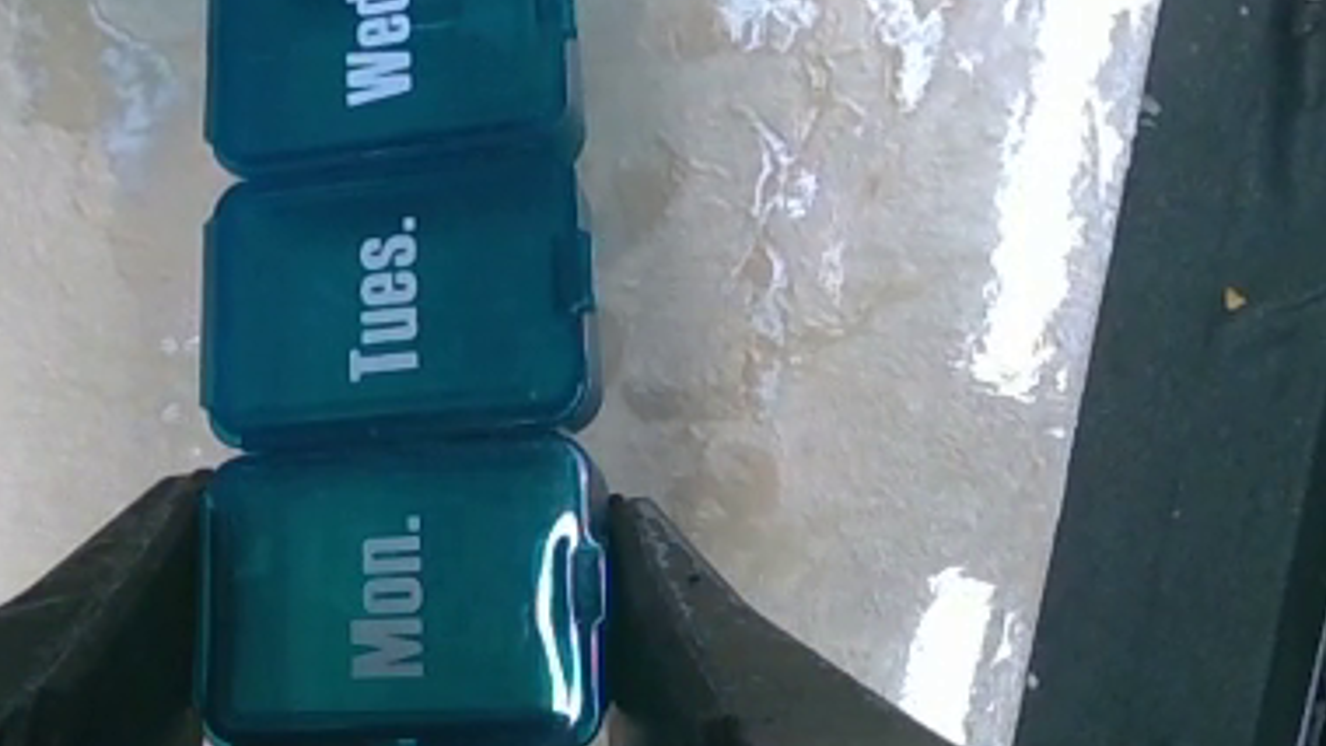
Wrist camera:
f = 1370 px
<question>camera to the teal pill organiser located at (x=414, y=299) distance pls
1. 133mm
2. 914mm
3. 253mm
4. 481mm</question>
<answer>1</answer>
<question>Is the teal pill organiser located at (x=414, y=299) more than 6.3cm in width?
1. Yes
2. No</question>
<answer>2</answer>
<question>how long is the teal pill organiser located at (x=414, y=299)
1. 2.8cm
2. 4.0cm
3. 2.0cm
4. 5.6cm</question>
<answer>2</answer>
